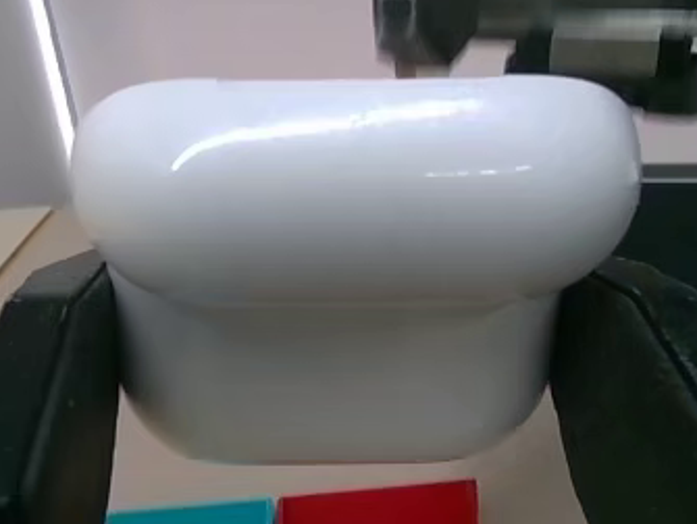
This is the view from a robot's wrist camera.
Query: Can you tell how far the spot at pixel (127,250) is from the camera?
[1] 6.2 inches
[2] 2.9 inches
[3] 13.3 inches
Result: 2
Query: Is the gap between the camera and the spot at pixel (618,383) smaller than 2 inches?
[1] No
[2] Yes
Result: 1
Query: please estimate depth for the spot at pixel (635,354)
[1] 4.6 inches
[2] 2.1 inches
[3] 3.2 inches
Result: 3
